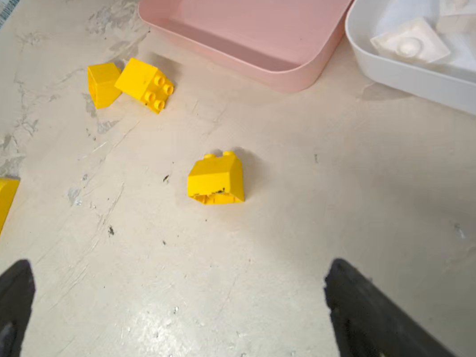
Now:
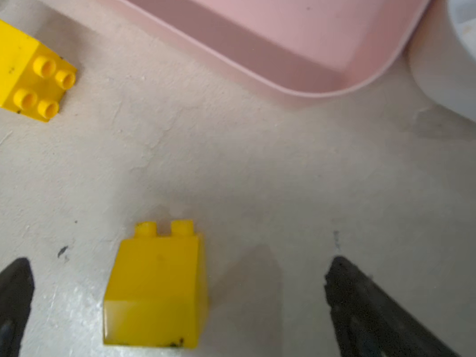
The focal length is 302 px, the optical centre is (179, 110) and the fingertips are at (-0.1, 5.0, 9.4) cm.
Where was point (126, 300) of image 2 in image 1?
[197, 175]
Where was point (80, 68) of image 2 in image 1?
[175, 84]
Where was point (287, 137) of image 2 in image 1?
[289, 108]
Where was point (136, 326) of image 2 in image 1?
[201, 185]
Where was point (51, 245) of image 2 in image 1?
[159, 175]
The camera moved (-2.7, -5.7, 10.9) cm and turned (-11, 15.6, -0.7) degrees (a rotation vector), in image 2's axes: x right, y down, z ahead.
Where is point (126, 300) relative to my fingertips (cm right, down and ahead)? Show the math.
Match in image 1: (197, 175)
Lens distortion: small
With the camera's turn undone = (197, 175) rotated by (11, -15.6, 0.7) degrees = (114, 116)
Parallax in y = 116 − 300 = -184 px
Pixels from centre = 116 − 110 = 6 px
Depth = (focal length × move down − pixels from centre × move ahead) ÷ parallax = (302 × (-5.7) − 6 × 10.9) ÷ (-184) = (-1721.4 − 65.4) ÷ (-184) = -1786.8 ÷ (-184) = 9.7 cm
Right of the camera ≈ -1.7 cm
Down from the camera ≈ 5.7 cm
Offset = (right, down, depth) − fingertips = (-1.7, 5.7, 9.7) − (-0.1, 5.0, 9.4) = (-1.6, 0.7, 0.3) cm
Between the fingers? yes
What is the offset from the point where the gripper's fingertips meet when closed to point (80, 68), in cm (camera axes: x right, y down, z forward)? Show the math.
Match in image 1: (175, 84)
Lens distortion: small
With the camera's turn undone = (175, 84) rotated by (11, -15.6, 0.7) degrees = (89, 20)
Parallax in y = 20 − 68 = -48 px
Pixels from centre = 20 − 110 = -90 px
Depth = (focal length × move down − pixels from centre × move ahead) ÷ parallax = (302 × (-5.7) − (-90) × 10.9) ÷ (-48) = (-1721.4 − (-981)) ÷ (-48) = -740.4 ÷ (-48) = 15.4 cm
Right of the camera ≈ -5.1 cm
Down from the camera ≈ -2.0 cm
Offset = (right, down, depth) − fingertips = (-5.1, -2.0, 15.4) − (-0.1, 5.0, 9.4) = (-5.0, -7.0, 6.0) cm
Between the fingers? no
